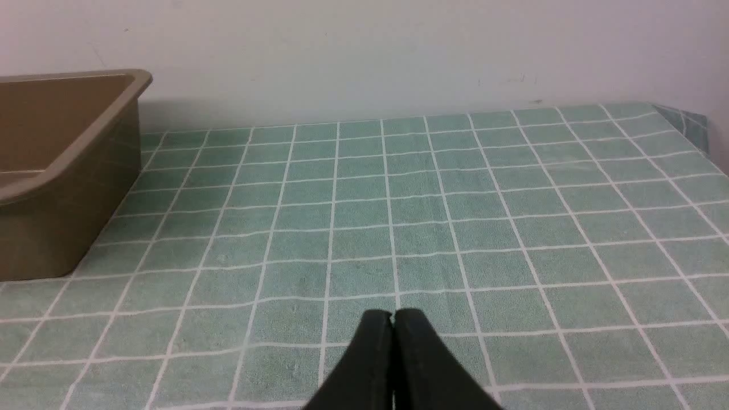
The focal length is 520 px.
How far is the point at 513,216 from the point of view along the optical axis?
40.8cm

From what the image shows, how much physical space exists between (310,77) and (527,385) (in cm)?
40.1

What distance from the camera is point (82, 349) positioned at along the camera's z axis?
0.317 meters

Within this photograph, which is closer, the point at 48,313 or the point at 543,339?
the point at 543,339

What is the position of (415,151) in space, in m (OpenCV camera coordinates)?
(0.040, -0.063, 0.514)

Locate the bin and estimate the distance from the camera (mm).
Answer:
[69, 159], 337 mm

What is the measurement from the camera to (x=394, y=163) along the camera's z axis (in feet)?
1.626

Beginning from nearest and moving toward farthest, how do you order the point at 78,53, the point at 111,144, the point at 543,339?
the point at 543,339
the point at 111,144
the point at 78,53

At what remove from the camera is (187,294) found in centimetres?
35.4

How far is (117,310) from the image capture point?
0.345m

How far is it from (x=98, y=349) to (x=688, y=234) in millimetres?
404

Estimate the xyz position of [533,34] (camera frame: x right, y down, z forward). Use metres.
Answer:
(0.163, -0.186, 0.537)

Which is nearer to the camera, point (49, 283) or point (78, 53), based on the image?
point (49, 283)

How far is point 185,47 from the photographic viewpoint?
539 mm

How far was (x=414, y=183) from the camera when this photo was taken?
0.461 metres

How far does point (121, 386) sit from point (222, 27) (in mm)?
371

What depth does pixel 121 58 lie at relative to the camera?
545 millimetres
